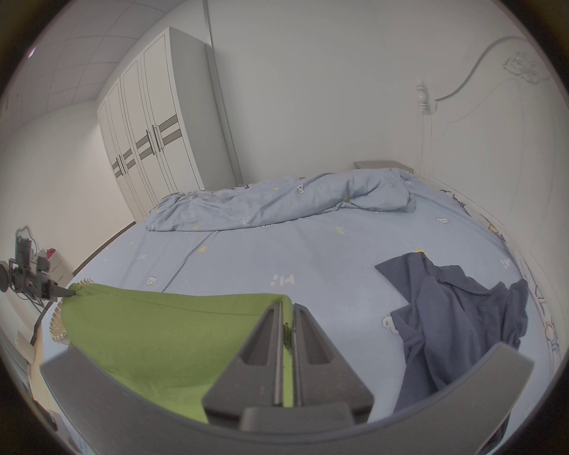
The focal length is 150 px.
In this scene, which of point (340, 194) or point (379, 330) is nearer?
point (379, 330)

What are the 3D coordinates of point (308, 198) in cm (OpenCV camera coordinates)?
(8.7, -10.5, 53.6)

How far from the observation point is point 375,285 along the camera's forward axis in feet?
0.84

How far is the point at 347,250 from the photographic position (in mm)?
355

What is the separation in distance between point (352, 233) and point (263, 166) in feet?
4.20

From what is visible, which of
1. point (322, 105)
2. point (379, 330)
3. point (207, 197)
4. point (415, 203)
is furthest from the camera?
point (322, 105)

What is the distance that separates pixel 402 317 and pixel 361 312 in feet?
0.23

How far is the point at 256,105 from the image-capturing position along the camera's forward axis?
1.15 metres

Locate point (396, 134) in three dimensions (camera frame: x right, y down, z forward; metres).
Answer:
(0.979, -0.811, 1.025)

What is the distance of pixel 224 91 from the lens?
1094mm

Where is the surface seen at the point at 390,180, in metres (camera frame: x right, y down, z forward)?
(0.405, -0.179, 0.501)

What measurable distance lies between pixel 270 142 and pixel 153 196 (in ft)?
4.36

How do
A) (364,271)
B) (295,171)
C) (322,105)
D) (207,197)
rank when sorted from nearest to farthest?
(364,271) < (207,197) < (322,105) < (295,171)

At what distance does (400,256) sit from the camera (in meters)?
0.29

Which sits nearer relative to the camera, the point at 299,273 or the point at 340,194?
the point at 299,273

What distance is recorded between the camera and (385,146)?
1.11 meters

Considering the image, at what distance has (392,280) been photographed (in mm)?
252

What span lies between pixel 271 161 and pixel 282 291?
4.465 feet

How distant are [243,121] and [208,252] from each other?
1343 millimetres

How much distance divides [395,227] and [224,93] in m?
1.70

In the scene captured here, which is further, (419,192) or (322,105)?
(322,105)

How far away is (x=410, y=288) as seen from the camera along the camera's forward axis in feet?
0.72

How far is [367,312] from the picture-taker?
216 millimetres
